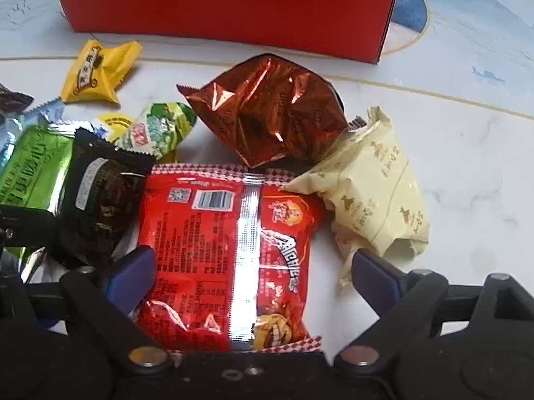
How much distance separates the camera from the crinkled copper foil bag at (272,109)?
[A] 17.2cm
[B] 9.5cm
A
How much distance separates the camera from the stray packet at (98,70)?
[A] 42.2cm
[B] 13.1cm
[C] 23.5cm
C
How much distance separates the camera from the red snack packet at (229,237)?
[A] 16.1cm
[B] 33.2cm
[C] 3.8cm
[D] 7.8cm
A
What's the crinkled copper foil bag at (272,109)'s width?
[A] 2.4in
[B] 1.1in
A
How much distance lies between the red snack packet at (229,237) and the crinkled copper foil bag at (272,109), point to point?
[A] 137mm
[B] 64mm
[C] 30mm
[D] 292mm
B
